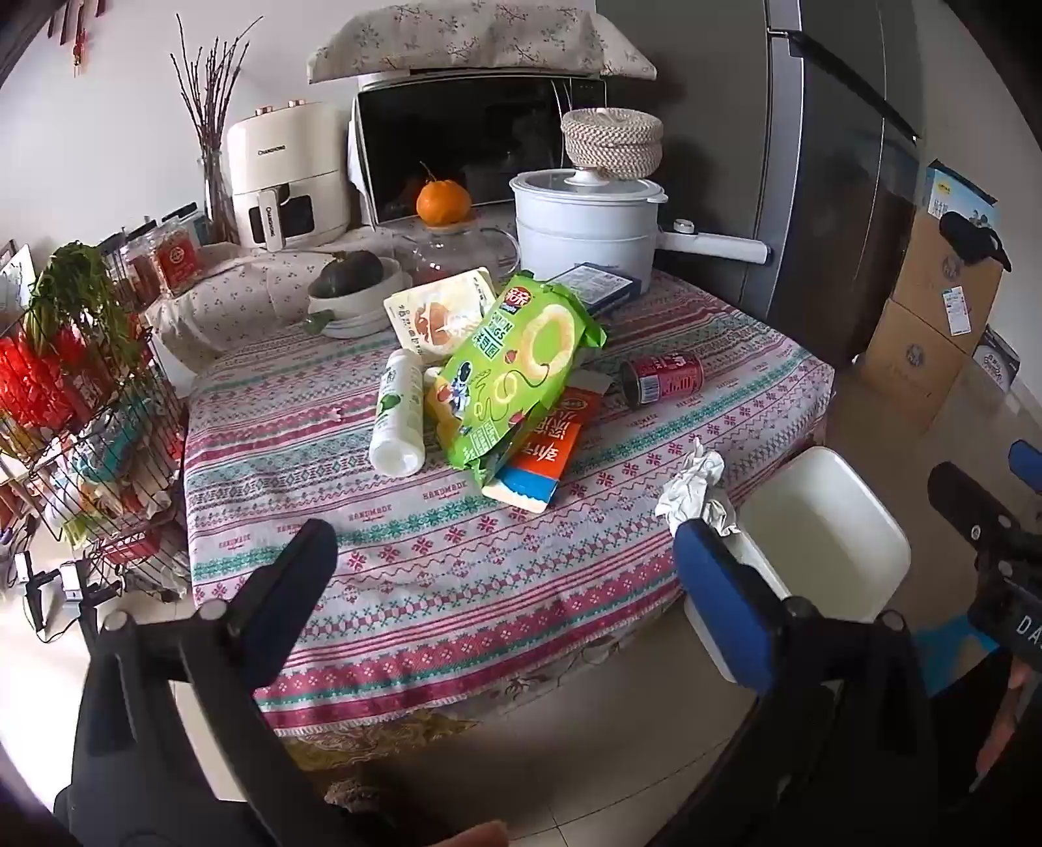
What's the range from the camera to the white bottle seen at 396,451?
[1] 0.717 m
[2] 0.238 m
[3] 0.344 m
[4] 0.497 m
[3]
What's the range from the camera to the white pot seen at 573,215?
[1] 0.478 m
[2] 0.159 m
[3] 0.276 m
[1]
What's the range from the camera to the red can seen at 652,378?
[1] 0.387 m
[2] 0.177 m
[1]
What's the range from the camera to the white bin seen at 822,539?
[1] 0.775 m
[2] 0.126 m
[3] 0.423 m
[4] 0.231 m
[3]
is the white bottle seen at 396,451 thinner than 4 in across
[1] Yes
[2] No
[1]
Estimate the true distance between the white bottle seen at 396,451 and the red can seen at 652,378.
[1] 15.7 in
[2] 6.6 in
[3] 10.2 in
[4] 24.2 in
[3]
